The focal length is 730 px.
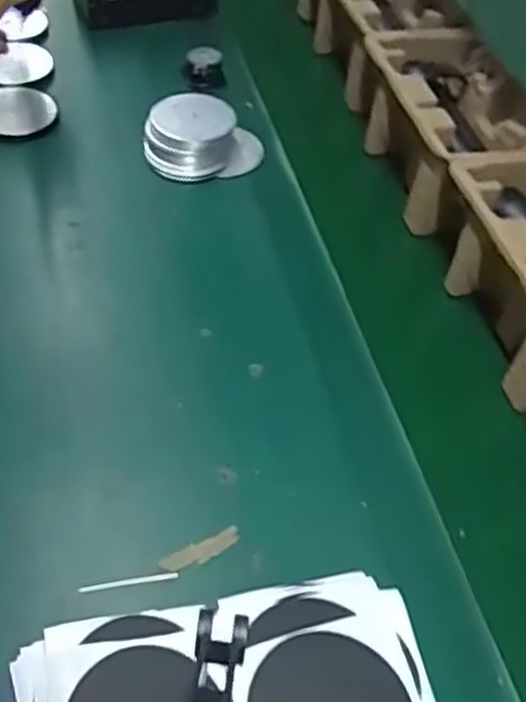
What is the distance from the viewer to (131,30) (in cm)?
98.8

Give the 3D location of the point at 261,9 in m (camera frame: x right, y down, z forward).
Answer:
(-0.008, -0.548, 1.179)

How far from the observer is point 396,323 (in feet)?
2.676

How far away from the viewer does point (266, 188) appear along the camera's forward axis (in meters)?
0.764

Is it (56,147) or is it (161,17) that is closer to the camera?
(56,147)

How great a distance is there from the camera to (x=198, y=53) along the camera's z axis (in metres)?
0.891

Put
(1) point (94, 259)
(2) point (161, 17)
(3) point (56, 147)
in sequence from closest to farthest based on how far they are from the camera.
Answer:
(1) point (94, 259) → (3) point (56, 147) → (2) point (161, 17)

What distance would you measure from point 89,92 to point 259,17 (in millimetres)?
422

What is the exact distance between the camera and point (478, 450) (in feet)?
2.218

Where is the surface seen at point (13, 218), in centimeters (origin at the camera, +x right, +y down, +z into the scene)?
(-26.6, -14.1, 74.3)

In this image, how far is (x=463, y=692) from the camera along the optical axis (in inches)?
19.68

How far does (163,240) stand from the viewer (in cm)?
72.5

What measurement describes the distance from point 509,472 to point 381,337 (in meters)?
0.227

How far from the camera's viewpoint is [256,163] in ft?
2.713

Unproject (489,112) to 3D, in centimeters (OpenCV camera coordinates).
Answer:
(23.8, -25.8, 82.5)

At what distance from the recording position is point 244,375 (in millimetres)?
635

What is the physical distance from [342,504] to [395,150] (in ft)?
1.536

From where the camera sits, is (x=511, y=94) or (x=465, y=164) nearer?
(x=465, y=164)

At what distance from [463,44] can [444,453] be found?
465 millimetres

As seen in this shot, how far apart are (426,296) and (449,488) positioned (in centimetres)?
23.1

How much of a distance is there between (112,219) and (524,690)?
54.4cm

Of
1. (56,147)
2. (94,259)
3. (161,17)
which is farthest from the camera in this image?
(161,17)
